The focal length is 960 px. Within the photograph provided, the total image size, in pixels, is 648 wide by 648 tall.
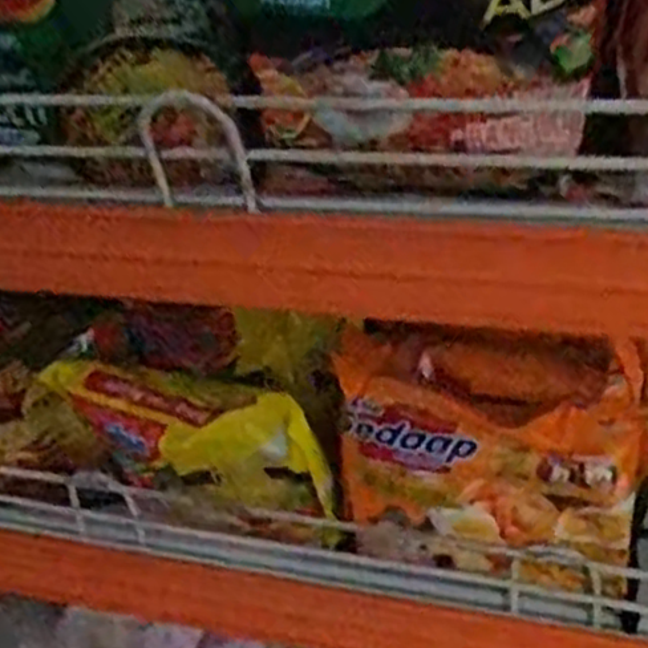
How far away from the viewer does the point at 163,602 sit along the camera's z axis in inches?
21.55

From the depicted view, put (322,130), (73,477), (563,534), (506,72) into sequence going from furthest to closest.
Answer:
(73,477) > (563,534) > (322,130) > (506,72)

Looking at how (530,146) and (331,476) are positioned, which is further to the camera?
(331,476)

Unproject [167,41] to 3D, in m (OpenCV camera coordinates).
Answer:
(-0.056, -0.102, 0.357)

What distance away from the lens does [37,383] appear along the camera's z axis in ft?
1.650

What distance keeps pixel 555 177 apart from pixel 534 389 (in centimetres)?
16.7

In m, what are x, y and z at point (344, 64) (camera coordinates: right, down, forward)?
(0.007, -0.086, 0.321)

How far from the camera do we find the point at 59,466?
0.519 metres

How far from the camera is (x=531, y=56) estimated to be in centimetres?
30.0

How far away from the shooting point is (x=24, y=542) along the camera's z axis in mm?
563

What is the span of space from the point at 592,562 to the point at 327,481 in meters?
0.130

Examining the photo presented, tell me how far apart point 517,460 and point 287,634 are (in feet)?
0.612

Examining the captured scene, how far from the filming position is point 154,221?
391mm

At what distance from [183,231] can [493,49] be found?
151 mm

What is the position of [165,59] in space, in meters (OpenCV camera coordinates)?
(-0.058, -0.097, 0.362)

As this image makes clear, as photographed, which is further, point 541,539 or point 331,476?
point 331,476

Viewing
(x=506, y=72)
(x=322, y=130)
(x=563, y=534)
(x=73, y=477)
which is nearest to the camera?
(x=506, y=72)

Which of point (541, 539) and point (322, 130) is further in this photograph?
point (541, 539)

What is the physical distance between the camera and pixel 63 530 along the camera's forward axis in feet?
1.765

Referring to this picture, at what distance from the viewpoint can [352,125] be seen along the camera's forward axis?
0.332 meters

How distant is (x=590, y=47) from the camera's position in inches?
11.77

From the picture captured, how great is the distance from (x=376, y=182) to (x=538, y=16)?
0.279ft

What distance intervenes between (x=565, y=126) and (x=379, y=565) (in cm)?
23.9
